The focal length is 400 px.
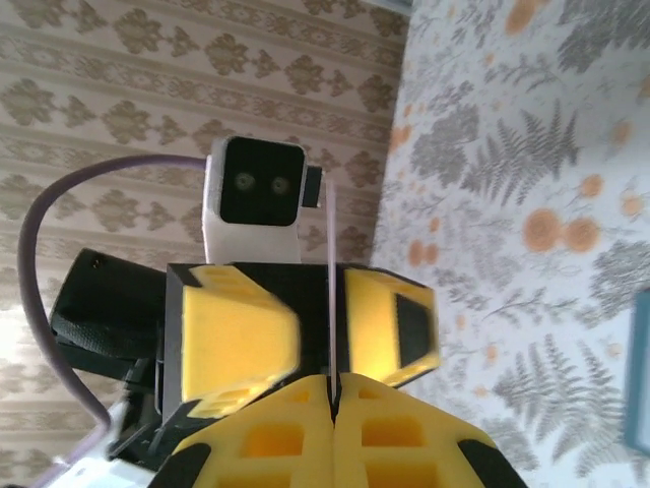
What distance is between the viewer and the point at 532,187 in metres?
0.37

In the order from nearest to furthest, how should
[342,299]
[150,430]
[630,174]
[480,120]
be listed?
[342,299] < [150,430] < [630,174] < [480,120]

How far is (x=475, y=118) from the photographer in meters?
0.47

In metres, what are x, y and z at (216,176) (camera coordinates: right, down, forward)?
(-0.051, -0.031, 0.183)

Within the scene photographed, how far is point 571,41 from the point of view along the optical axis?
1.148ft

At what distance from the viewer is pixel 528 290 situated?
362 millimetres

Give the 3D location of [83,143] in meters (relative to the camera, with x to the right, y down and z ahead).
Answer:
(-0.380, -0.155, 0.610)

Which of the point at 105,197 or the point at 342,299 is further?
the point at 105,197

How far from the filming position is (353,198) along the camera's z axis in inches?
29.40

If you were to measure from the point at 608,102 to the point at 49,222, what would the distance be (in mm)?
720

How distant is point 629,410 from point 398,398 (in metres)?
0.28

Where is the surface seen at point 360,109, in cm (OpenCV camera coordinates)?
(5.9, -24.8, 73.2)

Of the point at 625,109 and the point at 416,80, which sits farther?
the point at 416,80

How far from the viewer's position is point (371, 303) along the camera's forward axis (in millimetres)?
166

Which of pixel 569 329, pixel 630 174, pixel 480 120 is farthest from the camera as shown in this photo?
pixel 480 120

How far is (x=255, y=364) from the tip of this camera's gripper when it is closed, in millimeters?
26

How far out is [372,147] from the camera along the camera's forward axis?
2.452 ft

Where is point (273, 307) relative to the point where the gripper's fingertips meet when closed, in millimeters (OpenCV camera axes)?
(-17, -17, 22)

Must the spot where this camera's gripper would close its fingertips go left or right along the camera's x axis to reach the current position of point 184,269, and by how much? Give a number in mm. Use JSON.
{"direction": "left", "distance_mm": 52}

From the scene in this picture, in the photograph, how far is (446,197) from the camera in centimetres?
50.7

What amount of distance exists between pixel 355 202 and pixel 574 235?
45.6cm

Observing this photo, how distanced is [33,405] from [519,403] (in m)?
0.71

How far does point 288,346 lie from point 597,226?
29.8 centimetres

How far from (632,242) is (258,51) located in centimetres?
60.7

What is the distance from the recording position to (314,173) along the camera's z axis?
202mm

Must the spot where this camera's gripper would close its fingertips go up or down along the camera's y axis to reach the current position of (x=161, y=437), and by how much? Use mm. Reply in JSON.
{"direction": "down", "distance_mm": 90}
